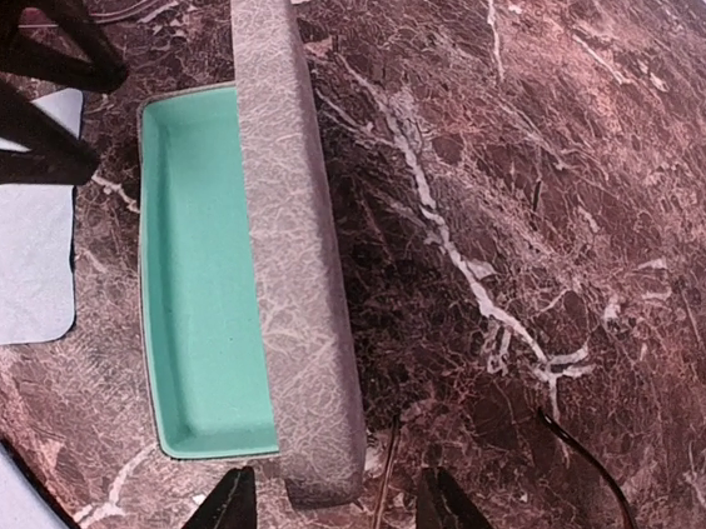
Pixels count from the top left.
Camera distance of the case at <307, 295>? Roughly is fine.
approximately 10 cm
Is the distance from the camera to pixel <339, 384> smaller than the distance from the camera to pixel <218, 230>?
yes
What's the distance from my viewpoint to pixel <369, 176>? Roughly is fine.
approximately 19 cm
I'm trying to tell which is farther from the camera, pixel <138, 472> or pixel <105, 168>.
pixel <105, 168>
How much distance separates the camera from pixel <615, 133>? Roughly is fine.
approximately 21 cm
